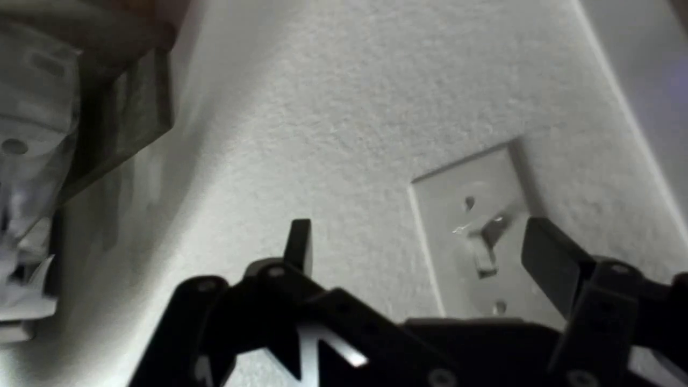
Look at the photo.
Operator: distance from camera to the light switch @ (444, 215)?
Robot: Approx. 25.0 cm
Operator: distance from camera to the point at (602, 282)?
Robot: Approx. 11.0 cm
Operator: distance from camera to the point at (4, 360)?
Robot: Approx. 61.3 cm
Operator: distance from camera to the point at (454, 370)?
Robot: Approx. 7.2 cm
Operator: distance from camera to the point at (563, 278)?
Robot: Approx. 13.3 cm
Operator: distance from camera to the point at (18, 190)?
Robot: Approx. 38.8 cm
